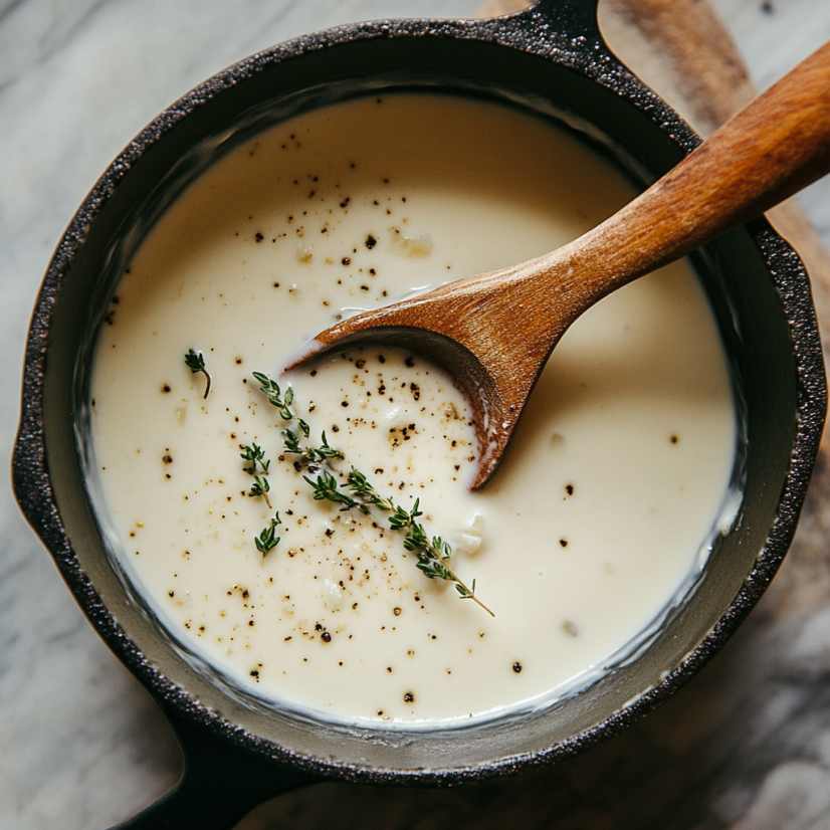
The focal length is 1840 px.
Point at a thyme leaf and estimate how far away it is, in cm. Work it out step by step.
Pixel: (198, 367)
Edge pixels: (189, 349), (206, 399)
Apparent size = sqrt((206 - 189)^2 + (399 - 349)^2) = 53 px
True size: about 1.2 cm
Distance = focal length * true size / apparent size = 1840 * 1.2 / 53 = 41.7 cm
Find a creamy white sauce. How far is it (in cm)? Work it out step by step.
Pixel: (403, 422)
Edge pixels: (167, 216), (644, 623)
Apparent size = sqrt((644 - 167)^2 + (623 - 216)^2) = 627 px
True size: about 14.1 cm
Distance = focal length * true size / apparent size = 1840 * 14.1 / 627 = 41.4 cm
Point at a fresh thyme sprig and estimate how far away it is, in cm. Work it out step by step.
Pixel: (359, 492)
Edge pixels: (254, 376), (493, 615)
Apparent size = sqrt((493 - 254)^2 + (615 - 376)^2) = 338 px
True size: about 7.4 cm
Distance = focal length * true size / apparent size = 1840 * 7.4 / 338 = 40.3 cm
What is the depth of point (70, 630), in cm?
42.6
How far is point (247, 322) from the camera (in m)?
0.41
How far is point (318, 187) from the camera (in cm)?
41.6
